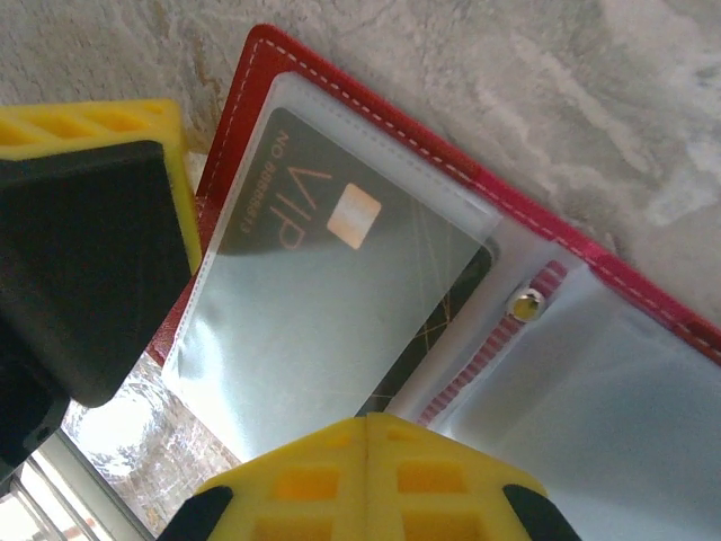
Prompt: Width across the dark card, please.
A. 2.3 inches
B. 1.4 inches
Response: A

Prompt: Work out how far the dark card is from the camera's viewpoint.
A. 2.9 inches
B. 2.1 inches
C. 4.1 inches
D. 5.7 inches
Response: C

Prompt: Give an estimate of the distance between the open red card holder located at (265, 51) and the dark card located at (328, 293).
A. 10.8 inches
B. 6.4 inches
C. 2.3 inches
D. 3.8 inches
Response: C

